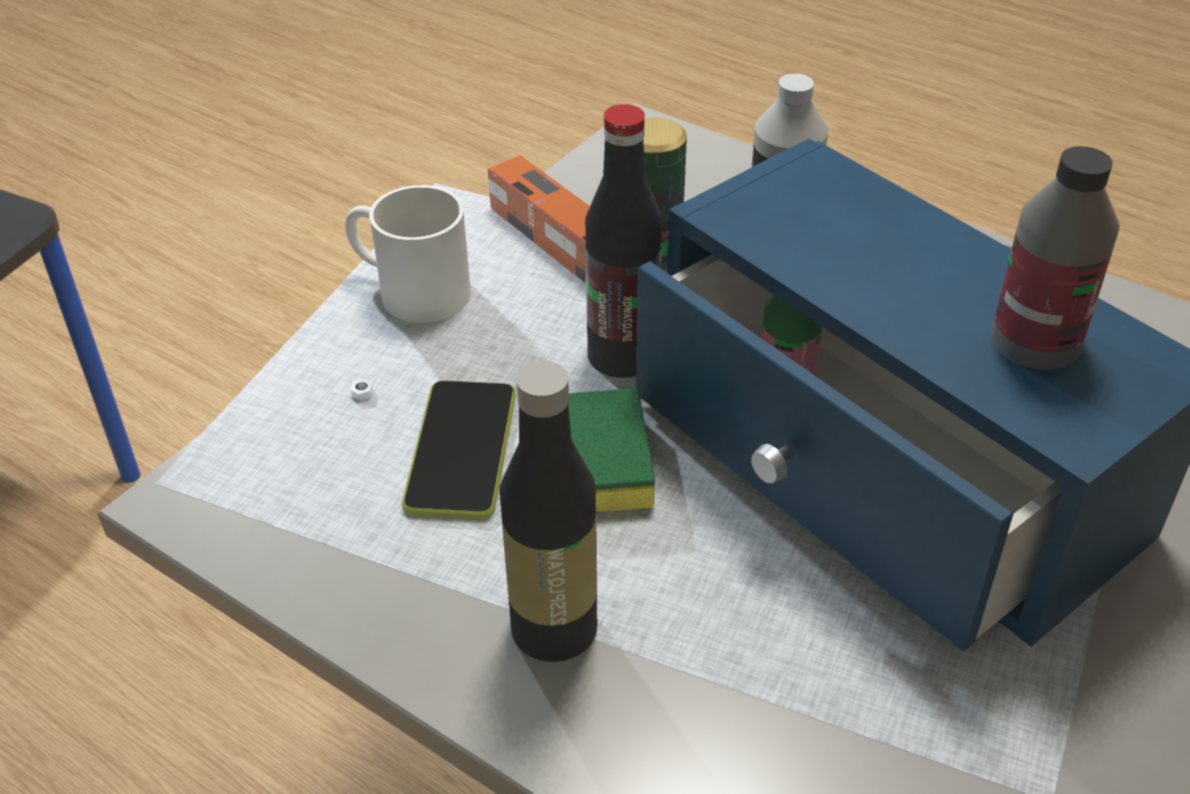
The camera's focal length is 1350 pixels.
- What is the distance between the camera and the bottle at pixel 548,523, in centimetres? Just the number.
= 81.4
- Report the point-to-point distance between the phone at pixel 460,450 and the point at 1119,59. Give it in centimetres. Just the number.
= 227.9
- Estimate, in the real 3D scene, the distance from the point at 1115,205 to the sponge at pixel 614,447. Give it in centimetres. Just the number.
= 174.7
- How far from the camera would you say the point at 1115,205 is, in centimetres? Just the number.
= 244.2
